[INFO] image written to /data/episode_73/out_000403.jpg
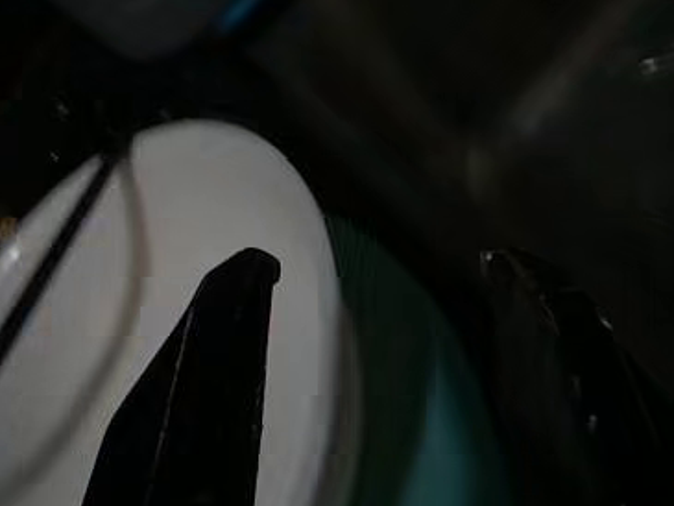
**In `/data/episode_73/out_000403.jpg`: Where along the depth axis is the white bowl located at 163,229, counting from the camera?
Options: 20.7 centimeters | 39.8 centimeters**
20.7 centimeters

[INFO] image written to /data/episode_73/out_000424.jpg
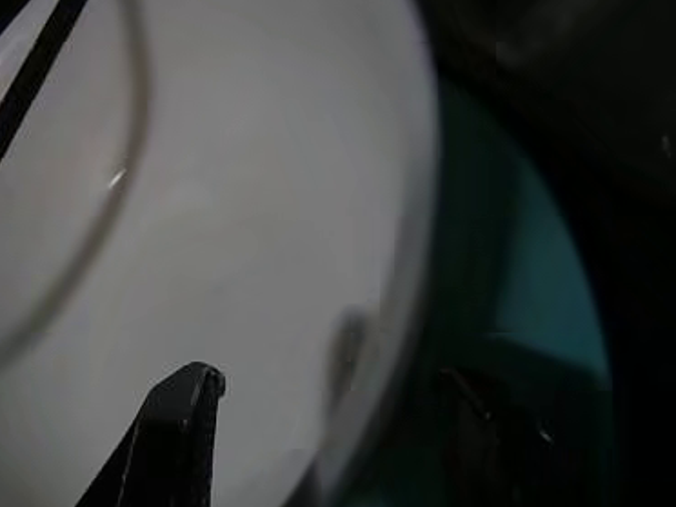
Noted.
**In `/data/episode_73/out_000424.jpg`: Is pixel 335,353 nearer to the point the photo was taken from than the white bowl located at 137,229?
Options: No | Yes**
Yes

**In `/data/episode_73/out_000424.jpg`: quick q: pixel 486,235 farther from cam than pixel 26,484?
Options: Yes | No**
No

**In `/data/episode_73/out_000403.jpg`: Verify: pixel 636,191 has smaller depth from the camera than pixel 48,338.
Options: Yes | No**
No

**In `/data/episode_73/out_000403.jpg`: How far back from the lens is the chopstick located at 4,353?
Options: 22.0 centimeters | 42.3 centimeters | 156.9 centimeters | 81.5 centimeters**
22.0 centimeters

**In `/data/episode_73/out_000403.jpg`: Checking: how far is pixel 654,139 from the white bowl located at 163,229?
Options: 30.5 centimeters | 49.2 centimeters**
30.5 centimeters

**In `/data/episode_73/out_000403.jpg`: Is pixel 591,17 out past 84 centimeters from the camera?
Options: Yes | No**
No

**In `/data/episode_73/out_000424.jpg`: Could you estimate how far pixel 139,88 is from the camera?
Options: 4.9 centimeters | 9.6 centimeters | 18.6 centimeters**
18.6 centimeters

